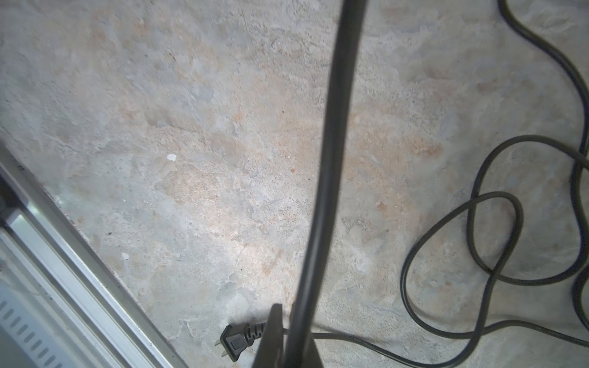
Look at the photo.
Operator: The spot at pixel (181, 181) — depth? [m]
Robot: 0.204
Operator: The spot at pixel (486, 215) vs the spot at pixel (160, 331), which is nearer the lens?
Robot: spot at pixel (486, 215)
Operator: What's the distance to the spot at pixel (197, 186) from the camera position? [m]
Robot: 0.203
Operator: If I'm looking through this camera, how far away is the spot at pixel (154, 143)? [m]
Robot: 0.202
